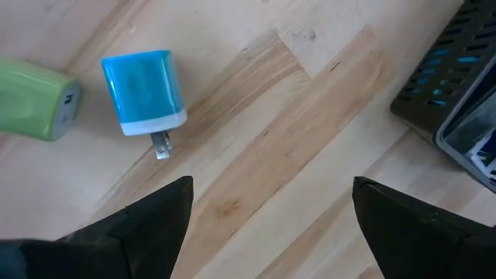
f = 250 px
Which way would you flick the green charger block located at <40, 93>, left or right from the camera's view, to shrink its gap to the blue charger block located at <140, 73>?
right
In which direction, left or right, would the green charger block located at <40, 93> travel across the frame if it were brought toward the middle?
right
One statement says the blue charger block located at <140, 73> is right of the image centre; another says it is left. Which should be accepted, the first or the second?
the second
